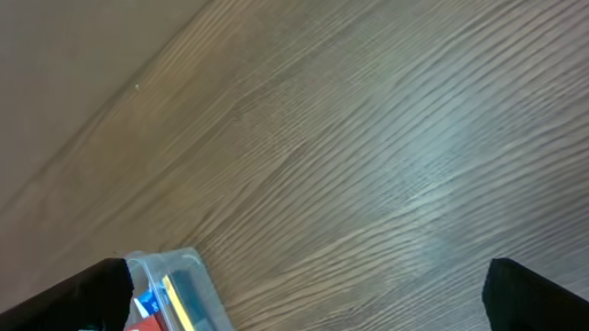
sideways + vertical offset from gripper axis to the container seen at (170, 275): left 167 millimetres and down 271 millimetres
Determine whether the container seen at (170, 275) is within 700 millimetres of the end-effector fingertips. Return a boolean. true
